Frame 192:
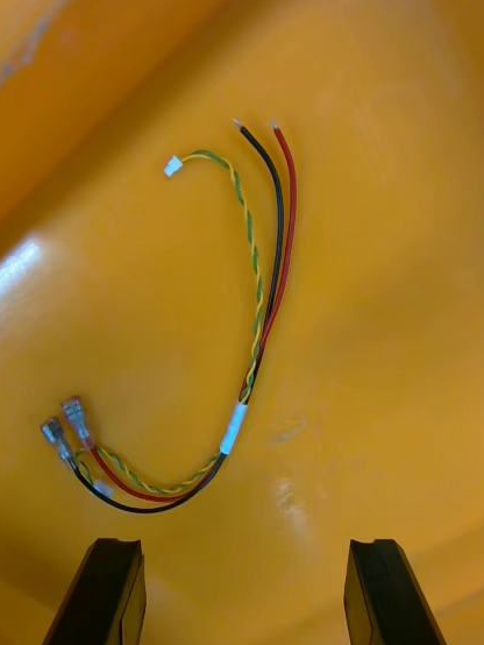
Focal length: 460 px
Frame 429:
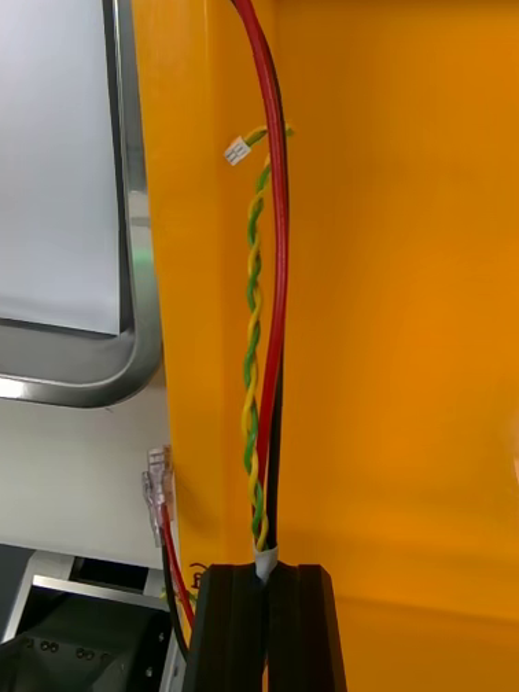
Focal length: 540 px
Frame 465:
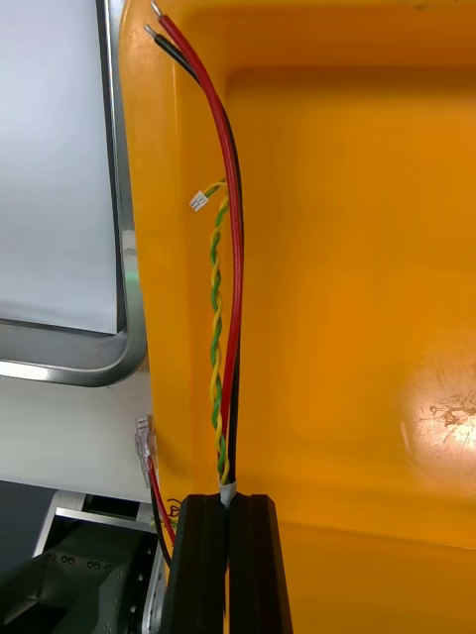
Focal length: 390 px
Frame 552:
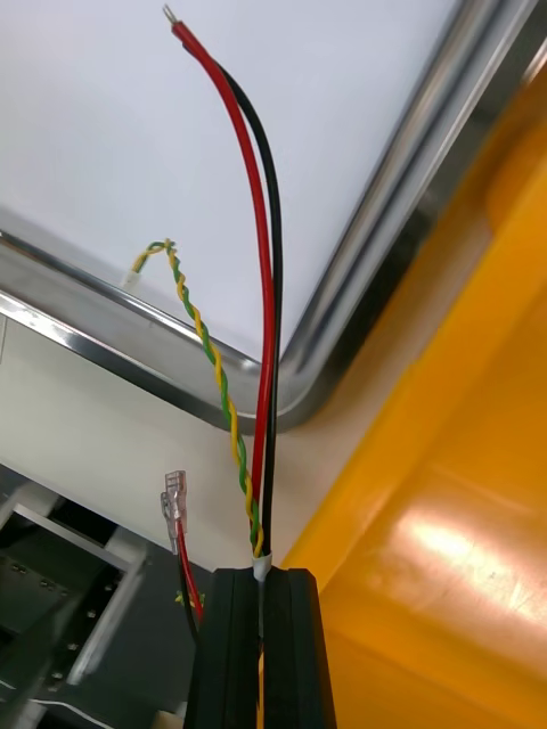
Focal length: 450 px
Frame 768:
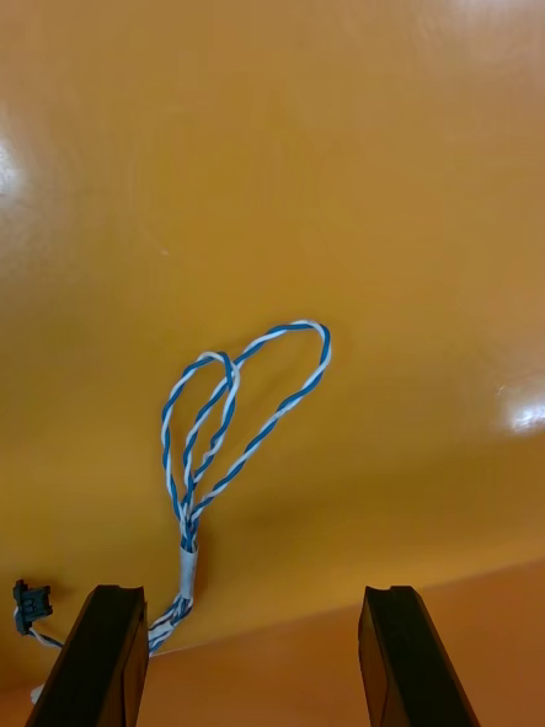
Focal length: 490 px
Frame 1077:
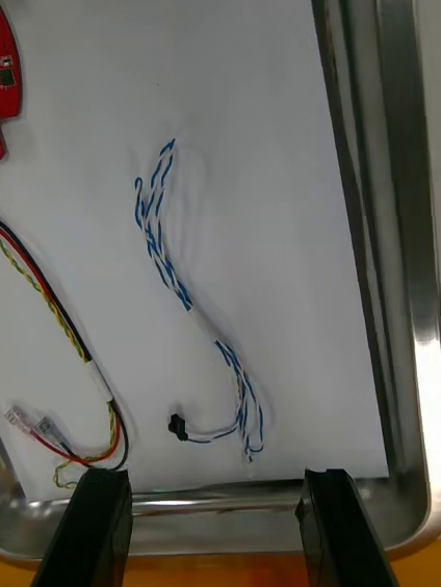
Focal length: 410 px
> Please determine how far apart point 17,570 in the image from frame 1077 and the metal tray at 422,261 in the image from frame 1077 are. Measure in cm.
31 centimetres
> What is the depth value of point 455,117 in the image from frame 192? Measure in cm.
14 centimetres
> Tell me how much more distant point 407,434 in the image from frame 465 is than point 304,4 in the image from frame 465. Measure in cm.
12 centimetres
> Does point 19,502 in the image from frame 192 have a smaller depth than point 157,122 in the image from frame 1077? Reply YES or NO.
NO
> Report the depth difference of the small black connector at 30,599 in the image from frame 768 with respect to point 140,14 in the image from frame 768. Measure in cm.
6 centimetres
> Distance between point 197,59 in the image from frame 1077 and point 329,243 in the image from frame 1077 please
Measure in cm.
9 centimetres
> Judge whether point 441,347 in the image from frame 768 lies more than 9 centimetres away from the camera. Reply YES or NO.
YES
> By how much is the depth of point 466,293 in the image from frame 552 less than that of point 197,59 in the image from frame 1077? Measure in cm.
4 centimetres
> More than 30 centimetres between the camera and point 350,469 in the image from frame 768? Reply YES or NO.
NO
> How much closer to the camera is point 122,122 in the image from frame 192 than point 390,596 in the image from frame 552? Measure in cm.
11 centimetres
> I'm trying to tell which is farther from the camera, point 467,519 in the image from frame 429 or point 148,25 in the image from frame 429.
point 467,519 in the image from frame 429
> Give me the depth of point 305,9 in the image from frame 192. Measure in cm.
13 centimetres
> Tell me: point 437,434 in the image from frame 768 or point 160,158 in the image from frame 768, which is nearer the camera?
point 160,158 in the image from frame 768
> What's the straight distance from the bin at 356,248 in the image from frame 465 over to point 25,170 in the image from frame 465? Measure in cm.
16 centimetres
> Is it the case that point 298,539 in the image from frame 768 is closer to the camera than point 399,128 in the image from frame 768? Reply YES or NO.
NO
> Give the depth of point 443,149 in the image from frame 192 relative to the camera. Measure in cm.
14 centimetres
